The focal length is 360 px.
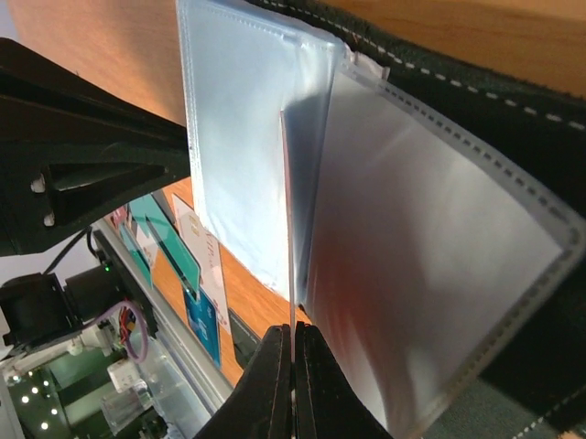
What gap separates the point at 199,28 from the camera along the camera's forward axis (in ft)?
0.36

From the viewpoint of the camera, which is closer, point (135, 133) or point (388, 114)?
point (388, 114)

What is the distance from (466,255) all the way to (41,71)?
152mm

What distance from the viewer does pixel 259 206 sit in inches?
5.01

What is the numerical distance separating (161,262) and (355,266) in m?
0.25

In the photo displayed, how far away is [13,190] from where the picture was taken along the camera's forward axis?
0.12 metres

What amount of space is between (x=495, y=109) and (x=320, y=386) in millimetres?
58

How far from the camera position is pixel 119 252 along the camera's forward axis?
453 mm

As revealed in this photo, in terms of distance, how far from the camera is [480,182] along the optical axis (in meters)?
0.06

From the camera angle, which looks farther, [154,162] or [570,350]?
[154,162]

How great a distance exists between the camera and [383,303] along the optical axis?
0.10 metres

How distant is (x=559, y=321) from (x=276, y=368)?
0.185 ft

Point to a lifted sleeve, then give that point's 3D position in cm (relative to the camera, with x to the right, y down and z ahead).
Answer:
(430, 275), at (3.1, 1.3, 7.9)

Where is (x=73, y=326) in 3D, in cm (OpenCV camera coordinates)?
(-26.4, 13.3, 43.4)

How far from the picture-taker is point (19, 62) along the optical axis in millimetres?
127

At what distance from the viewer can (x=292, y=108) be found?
9.5 centimetres

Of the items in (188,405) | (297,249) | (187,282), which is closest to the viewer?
(297,249)

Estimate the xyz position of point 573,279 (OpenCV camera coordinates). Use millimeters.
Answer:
(52, 11, 65)
